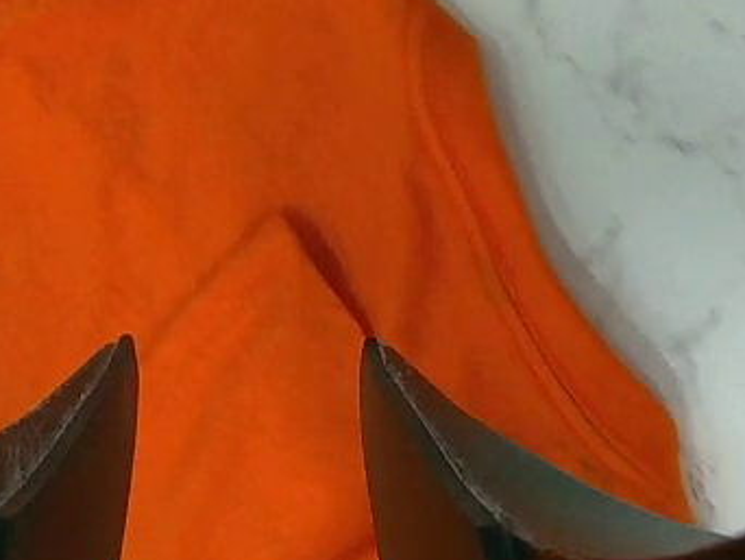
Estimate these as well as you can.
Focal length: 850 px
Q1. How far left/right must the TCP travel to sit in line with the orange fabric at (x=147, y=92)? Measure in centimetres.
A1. left 3.6

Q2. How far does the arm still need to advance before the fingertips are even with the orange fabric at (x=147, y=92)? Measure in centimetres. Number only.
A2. 15.6

